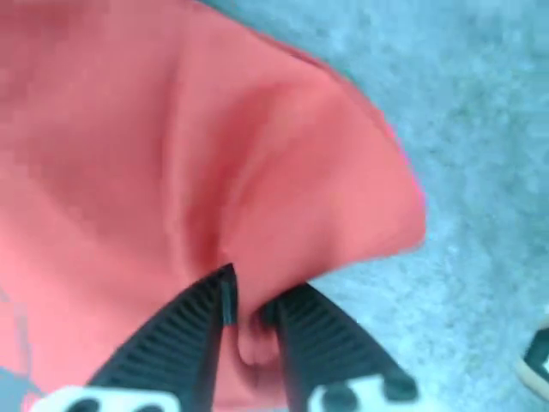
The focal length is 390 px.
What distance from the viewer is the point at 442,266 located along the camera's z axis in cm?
12.5

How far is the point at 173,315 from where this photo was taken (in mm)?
101

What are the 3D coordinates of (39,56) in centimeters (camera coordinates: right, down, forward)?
(-5.5, -3.6, 9.5)

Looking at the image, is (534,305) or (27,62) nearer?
(27,62)

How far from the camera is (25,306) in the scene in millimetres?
128

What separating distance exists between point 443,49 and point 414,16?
0.011 metres

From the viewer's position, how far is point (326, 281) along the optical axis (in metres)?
0.124

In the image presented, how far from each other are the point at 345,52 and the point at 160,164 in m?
0.056

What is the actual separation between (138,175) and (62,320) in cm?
5.9

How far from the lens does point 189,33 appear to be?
0.311 ft

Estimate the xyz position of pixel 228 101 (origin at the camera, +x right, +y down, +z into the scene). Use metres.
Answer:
(-0.010, -0.026, 0.102)

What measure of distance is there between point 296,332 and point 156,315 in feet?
0.117

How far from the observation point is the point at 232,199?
0.375 feet

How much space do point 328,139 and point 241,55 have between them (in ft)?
0.101

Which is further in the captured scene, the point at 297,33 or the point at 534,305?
the point at 534,305

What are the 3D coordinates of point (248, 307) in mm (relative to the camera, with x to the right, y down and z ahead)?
(-6, 33, 122)

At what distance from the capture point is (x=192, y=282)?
0.125 m

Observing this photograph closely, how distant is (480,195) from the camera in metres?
0.111

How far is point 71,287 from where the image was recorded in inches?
4.89

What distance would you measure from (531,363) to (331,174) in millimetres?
112
